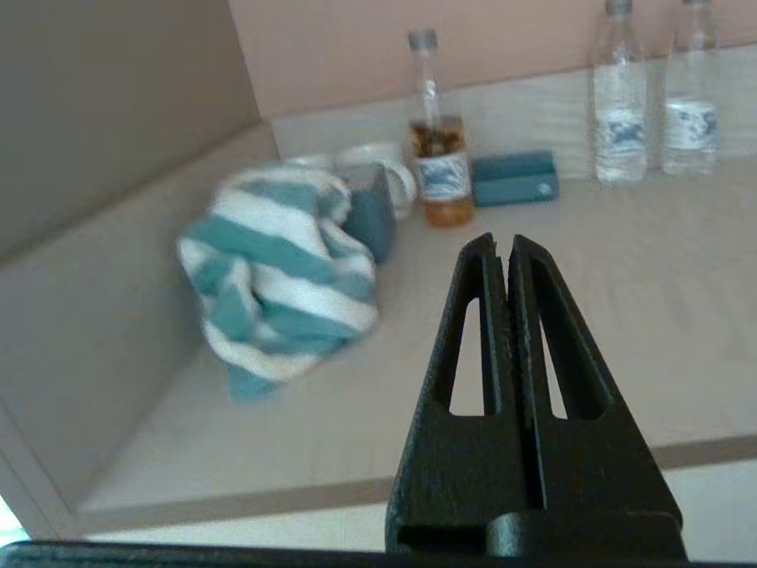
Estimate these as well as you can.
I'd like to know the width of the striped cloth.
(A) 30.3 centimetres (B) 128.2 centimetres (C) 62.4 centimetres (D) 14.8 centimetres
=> (D) 14.8 centimetres
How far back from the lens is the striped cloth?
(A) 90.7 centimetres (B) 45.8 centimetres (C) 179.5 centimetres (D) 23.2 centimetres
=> (B) 45.8 centimetres
